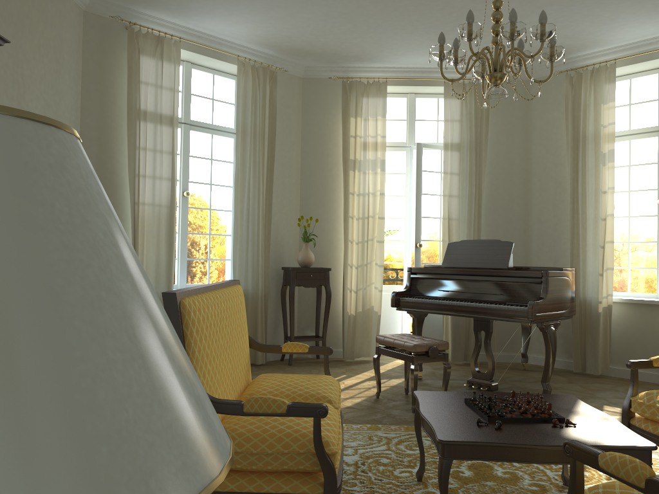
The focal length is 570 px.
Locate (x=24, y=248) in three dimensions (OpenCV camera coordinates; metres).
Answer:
(-0.12, 0.00, 0.22)

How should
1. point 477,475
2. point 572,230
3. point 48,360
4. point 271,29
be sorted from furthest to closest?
point 572,230, point 271,29, point 477,475, point 48,360

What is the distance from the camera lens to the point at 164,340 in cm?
27

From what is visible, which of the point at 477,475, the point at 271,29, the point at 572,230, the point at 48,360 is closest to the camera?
the point at 48,360

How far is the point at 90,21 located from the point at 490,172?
15.5 feet

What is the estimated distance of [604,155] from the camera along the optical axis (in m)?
6.15

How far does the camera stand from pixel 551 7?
17.4 feet

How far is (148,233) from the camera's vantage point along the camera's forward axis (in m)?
5.59

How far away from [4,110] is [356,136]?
6854 mm

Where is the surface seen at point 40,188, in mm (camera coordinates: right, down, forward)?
(-123, -25, 243)

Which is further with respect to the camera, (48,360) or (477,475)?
(477,475)

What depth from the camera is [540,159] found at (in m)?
6.92

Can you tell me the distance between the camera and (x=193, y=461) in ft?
0.81

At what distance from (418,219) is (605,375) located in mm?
2730

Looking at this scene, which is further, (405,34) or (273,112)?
(273,112)

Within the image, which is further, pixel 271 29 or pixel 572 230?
pixel 572 230

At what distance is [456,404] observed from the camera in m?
2.89

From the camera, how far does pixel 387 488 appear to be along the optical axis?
119 inches

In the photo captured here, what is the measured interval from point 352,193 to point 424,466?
422 centimetres

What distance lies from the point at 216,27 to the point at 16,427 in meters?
6.27

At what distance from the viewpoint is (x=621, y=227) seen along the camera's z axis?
21.4ft

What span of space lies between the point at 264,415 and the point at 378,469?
1547mm

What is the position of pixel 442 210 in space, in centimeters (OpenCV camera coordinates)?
(137, -44, 690)
